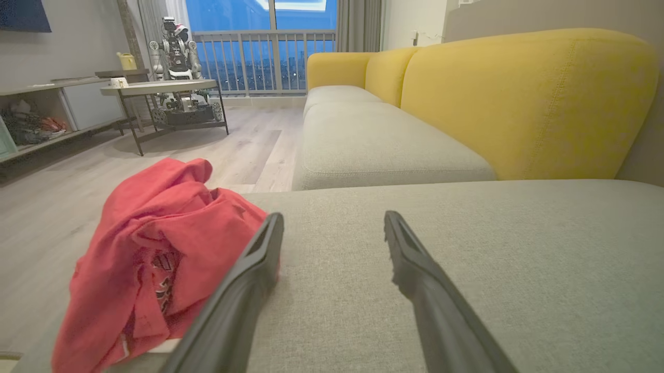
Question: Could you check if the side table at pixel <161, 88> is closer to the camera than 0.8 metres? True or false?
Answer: False

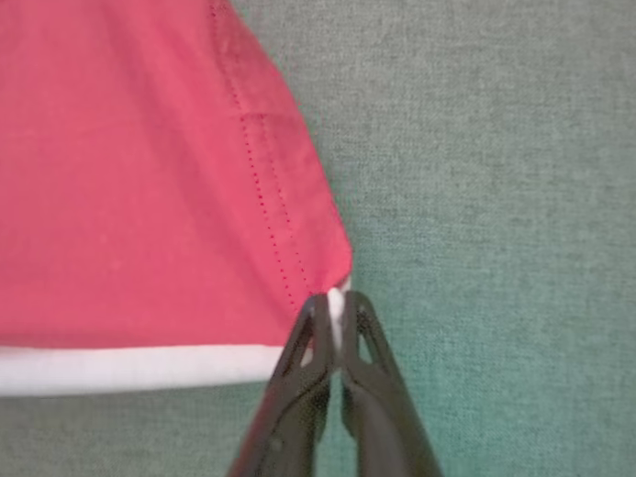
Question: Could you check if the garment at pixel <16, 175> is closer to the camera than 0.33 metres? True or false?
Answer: True

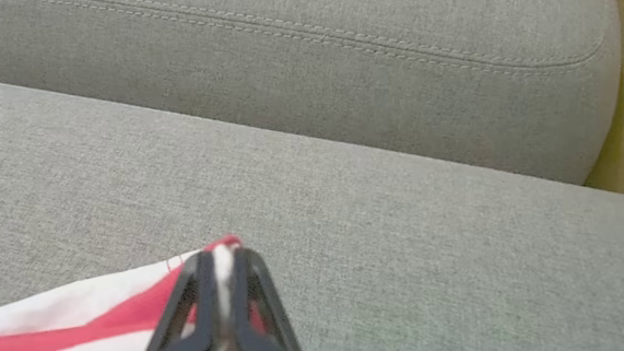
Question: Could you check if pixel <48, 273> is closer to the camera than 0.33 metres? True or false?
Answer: True

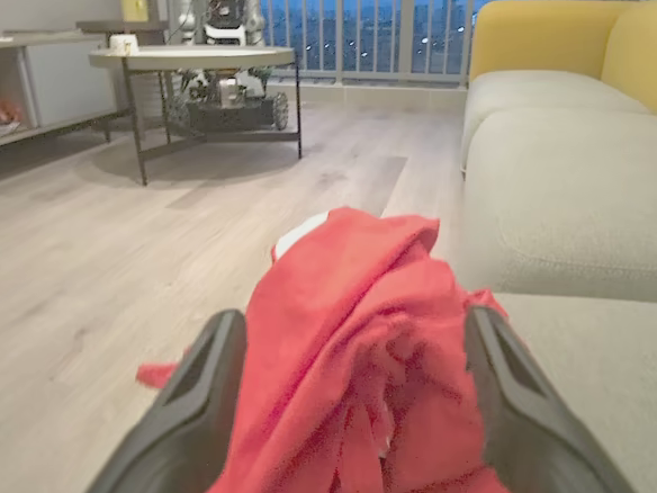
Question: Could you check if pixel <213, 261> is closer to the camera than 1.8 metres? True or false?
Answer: True

